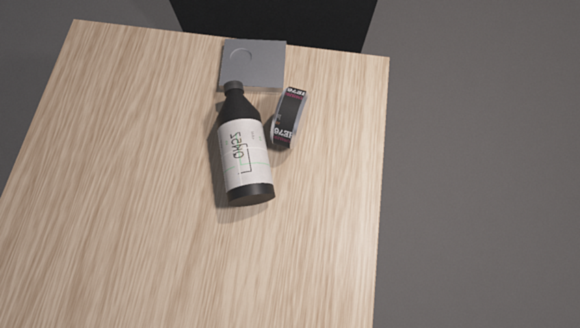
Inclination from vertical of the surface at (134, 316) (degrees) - 90 degrees
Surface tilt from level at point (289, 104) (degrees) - 2 degrees
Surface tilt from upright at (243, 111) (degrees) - 72 degrees
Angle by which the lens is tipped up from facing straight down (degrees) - 18 degrees
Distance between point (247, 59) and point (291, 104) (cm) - 15.6 cm
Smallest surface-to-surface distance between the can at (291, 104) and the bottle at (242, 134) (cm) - 0.8 cm
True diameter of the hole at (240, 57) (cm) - 3.5 cm
